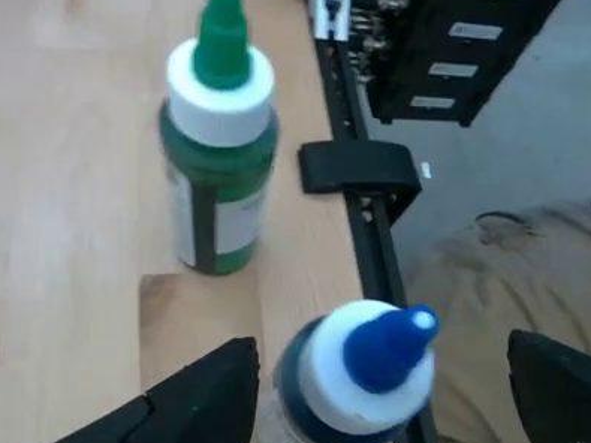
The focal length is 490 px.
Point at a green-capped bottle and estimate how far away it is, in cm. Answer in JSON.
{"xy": [217, 112], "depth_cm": 11.2}
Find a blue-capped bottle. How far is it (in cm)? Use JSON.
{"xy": [353, 374], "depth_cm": 8.8}
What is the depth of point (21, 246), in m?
0.178
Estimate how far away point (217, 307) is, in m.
0.185
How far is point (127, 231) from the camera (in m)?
0.190
